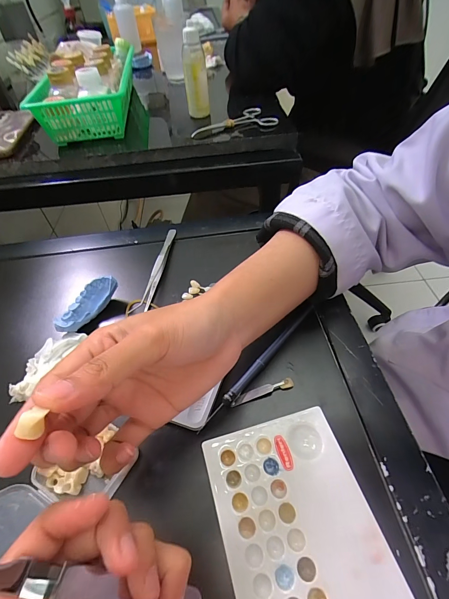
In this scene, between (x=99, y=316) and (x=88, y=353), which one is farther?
(x=99, y=316)

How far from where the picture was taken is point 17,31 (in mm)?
643

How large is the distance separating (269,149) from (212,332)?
332 mm

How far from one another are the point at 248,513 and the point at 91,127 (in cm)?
47.1

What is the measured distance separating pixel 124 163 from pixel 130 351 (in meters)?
0.35

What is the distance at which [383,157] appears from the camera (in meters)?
0.31

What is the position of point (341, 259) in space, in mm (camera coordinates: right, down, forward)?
(102, -34, 264)

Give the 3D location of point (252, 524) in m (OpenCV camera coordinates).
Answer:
(0.018, 0.141, 0.191)

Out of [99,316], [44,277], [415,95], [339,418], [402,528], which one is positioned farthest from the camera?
[415,95]

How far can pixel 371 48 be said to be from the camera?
1.668 feet

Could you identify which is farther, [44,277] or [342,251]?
[44,277]

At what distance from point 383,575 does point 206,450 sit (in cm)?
12.2

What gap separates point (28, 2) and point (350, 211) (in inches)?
44.44

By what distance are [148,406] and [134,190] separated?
1.027 feet

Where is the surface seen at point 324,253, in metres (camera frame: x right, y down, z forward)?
(0.085, -0.039, 0.257)

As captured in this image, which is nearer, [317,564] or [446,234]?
[317,564]

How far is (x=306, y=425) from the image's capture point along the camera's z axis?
0.735ft

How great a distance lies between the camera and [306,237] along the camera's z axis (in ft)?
0.86

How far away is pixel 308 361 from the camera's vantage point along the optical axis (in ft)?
0.89

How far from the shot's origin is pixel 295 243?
258mm

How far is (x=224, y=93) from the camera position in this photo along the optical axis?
0.79 metres

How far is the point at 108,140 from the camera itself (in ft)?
1.40

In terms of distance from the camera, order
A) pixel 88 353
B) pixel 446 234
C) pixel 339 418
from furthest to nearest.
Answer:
pixel 446 234 > pixel 339 418 > pixel 88 353
